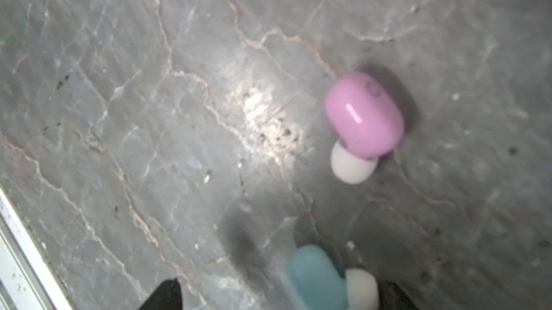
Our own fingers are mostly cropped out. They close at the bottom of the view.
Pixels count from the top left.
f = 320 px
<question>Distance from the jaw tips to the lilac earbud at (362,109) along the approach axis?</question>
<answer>Approx. 0.006 metres.</answer>
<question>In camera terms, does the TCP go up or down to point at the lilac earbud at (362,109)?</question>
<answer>Move the hand up.</answer>
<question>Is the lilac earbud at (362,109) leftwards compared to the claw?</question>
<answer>No</answer>
